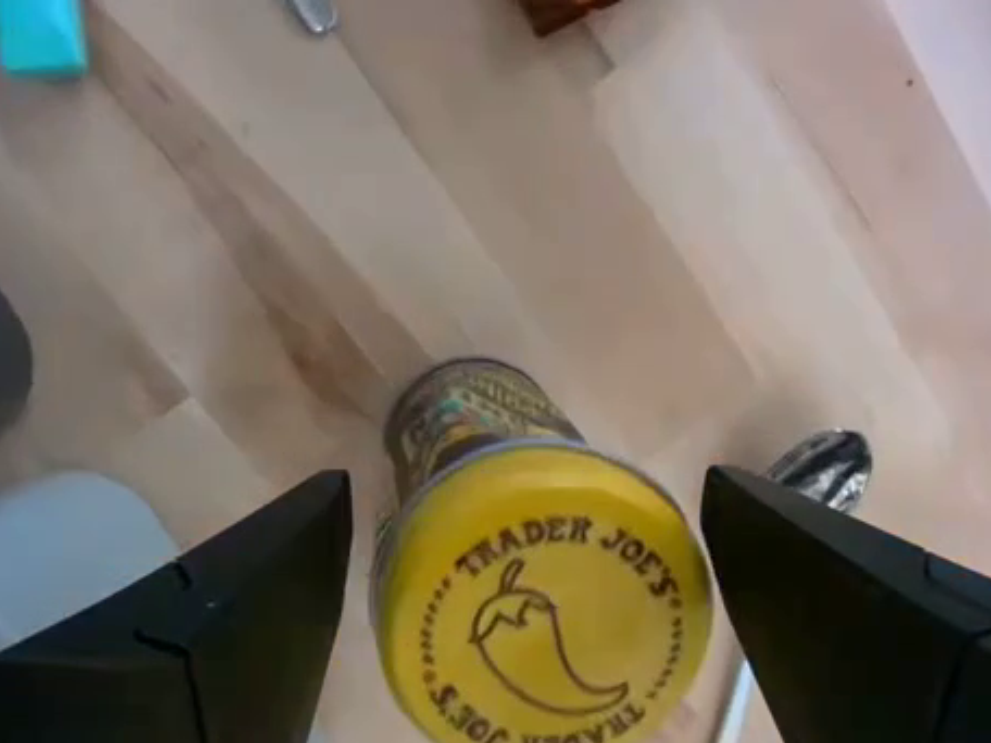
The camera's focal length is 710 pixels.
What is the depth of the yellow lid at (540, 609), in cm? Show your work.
Actual size ≈ 4.5 cm
Edges: (379, 609), (709, 609)
Size in the image = 709 − 379 = 330 px
Depth = focal length × actual size / size in the image = 710 × 4.5 / 330 = 9.7 cm
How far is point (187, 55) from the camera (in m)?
0.18
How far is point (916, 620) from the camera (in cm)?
6.3
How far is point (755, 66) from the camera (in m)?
0.19
